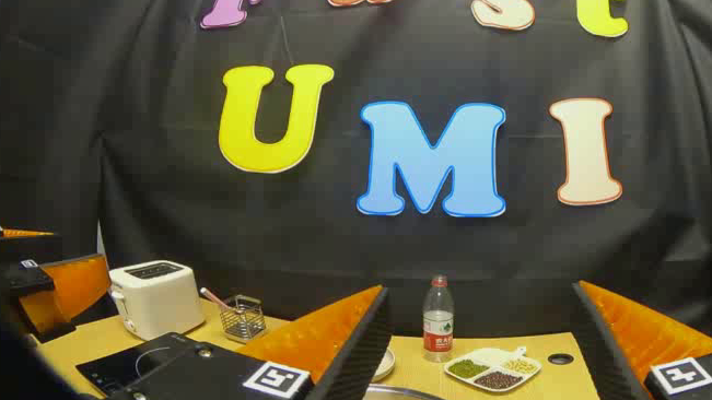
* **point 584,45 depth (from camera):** 0.697 metres
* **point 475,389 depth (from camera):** 0.532 metres
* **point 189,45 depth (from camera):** 0.904 metres
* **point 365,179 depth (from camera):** 0.846 metres
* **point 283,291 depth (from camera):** 0.900 metres
